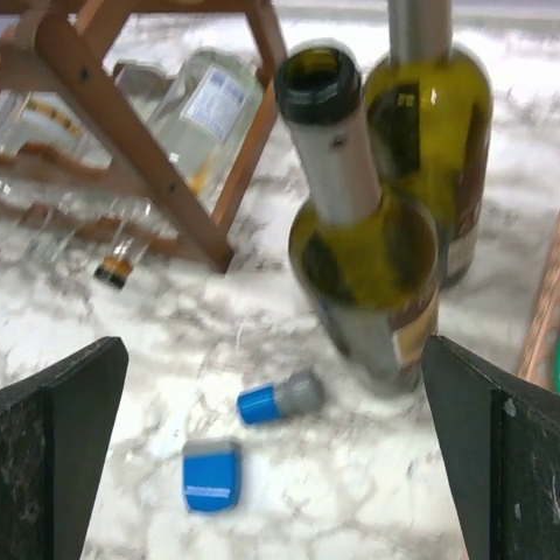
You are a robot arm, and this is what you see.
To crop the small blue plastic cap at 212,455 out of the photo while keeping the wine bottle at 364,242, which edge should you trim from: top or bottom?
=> Bottom.
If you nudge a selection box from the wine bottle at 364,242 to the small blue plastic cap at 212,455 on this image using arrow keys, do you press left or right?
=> Left.
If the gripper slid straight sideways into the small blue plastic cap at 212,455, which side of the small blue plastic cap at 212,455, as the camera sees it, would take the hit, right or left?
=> Right.
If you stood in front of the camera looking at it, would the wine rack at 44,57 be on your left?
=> No.
